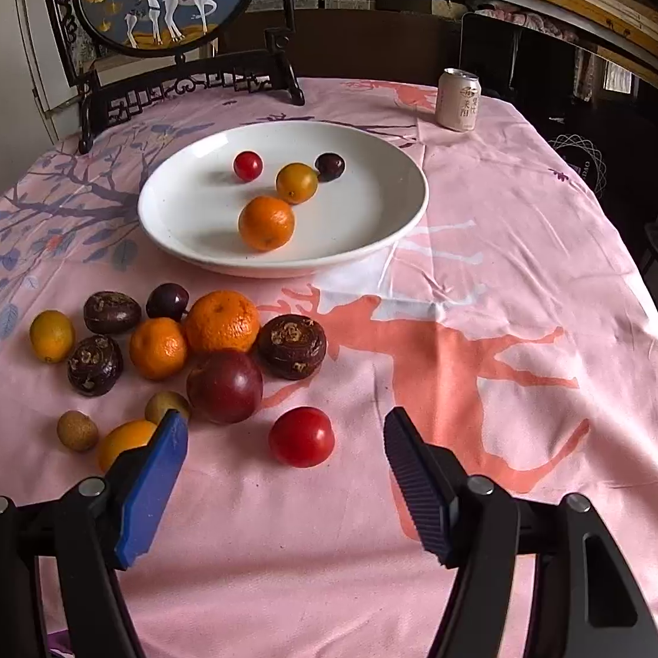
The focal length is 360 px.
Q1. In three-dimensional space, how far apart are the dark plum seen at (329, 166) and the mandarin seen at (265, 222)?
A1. 0.117 metres

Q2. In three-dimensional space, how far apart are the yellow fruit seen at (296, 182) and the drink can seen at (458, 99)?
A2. 0.323 metres

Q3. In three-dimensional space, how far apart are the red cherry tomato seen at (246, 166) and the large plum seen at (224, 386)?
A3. 0.234 metres

